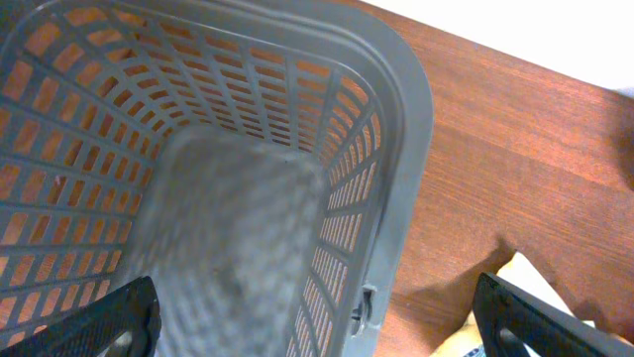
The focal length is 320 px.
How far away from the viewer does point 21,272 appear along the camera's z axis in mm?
292

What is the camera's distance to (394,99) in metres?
0.182

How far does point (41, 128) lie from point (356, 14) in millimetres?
267

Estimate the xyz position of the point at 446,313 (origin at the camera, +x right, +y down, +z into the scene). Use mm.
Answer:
(175, 183, 436)

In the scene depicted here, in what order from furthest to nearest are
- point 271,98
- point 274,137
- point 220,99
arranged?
point 274,137, point 220,99, point 271,98

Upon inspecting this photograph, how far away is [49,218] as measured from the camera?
1.002 ft

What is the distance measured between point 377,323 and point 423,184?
33.2 cm

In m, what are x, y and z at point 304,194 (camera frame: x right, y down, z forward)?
(-0.018, 0.020, 0.429)

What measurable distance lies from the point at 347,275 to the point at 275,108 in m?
0.196

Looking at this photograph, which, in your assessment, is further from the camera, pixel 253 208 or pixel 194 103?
pixel 253 208

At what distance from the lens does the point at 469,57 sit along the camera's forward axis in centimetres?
50.0

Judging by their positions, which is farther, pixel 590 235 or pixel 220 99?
pixel 590 235

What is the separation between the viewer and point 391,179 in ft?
0.570

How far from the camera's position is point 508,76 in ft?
1.624

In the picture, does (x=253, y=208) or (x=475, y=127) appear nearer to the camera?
(x=253, y=208)

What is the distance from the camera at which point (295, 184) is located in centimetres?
43.1

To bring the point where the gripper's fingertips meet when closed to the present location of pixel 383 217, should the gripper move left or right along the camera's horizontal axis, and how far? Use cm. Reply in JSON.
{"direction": "right", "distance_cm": 3.6}

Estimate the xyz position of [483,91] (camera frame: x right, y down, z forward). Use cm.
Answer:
(25.4, -13.5, 49.0)

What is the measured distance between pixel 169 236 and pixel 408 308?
0.333 m

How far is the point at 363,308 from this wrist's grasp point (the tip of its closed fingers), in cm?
8.2

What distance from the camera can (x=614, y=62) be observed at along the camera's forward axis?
449 mm

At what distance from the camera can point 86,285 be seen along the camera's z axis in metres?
0.364

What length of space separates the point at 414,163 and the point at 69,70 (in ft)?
0.946

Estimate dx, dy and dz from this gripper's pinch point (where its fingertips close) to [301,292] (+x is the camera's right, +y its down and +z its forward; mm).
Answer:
(-20, 109, 313)

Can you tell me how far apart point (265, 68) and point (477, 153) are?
35.3cm

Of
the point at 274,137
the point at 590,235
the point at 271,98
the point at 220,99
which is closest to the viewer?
the point at 271,98

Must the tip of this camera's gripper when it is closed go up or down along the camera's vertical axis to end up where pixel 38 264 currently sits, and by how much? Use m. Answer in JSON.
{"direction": "down", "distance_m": 0.044}
